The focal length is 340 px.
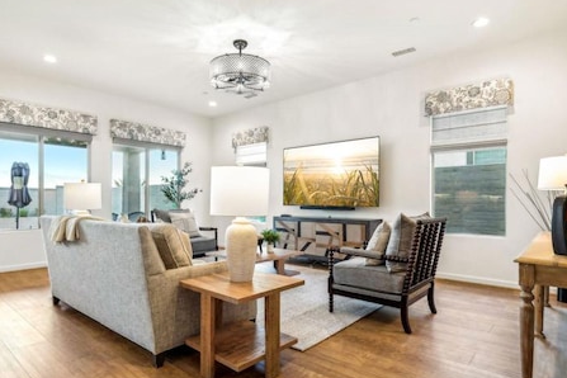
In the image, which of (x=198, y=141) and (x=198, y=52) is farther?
(x=198, y=141)

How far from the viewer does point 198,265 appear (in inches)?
92.0

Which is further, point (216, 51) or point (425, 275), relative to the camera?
point (216, 51)

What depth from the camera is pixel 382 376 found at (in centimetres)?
203

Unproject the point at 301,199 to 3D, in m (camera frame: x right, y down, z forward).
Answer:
(0.31, 0.22, 6.12)

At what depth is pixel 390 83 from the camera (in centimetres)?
528

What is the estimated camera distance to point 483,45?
4.38m

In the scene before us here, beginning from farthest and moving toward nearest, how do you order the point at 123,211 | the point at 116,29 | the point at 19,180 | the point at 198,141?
1. the point at 198,141
2. the point at 123,211
3. the point at 19,180
4. the point at 116,29

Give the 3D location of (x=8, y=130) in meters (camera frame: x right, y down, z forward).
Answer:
(-4.13, -0.87, 5.09)

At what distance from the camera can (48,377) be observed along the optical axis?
1.95m

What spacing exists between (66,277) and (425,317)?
3.33 metres

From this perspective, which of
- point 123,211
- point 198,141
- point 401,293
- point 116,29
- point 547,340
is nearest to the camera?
point 547,340

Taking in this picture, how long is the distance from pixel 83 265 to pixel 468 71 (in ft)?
16.1

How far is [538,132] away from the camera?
4112mm

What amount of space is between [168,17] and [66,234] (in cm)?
236

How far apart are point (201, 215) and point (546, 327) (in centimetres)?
645

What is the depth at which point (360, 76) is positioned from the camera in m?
5.44

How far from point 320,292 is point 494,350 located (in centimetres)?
179

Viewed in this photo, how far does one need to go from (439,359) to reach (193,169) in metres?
6.36

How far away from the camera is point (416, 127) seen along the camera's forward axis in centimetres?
501

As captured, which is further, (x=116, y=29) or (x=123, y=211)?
(x=123, y=211)

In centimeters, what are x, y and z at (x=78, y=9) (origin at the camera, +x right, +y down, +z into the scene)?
(-202, -174, 346)

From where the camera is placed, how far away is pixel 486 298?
369 centimetres
